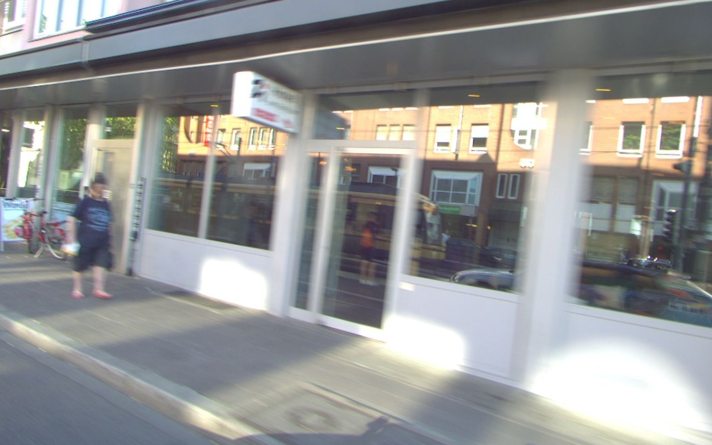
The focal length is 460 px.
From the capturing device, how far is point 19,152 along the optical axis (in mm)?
10429

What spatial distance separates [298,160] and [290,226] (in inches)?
33.1

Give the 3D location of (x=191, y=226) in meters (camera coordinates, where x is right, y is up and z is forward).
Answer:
(-3.13, -0.07, 8.71)

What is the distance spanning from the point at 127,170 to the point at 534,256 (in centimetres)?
686

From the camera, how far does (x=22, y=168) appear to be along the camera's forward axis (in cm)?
1051

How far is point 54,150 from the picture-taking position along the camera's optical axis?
376 inches

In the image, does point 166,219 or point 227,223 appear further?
point 227,223

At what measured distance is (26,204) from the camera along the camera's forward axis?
377 inches

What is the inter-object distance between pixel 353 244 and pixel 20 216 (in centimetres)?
878

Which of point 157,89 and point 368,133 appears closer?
point 157,89

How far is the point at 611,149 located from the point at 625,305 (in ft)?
10.2

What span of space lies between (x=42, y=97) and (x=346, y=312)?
676cm

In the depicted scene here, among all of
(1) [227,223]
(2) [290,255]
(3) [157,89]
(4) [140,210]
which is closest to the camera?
(2) [290,255]

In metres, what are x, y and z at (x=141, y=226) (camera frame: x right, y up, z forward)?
(-3.69, -0.06, 7.83)

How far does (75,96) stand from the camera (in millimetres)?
7991

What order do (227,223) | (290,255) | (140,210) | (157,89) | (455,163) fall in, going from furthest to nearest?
(455,163), (227,223), (140,210), (157,89), (290,255)

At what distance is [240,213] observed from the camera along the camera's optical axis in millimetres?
9766

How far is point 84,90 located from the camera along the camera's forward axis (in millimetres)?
7481

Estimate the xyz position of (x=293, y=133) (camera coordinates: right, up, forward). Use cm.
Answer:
(-82, 111, 599)

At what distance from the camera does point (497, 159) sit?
33.3 ft

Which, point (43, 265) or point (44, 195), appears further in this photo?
point (44, 195)

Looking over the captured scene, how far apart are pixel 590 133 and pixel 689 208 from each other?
9.23 m

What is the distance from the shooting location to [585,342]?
4.23 m
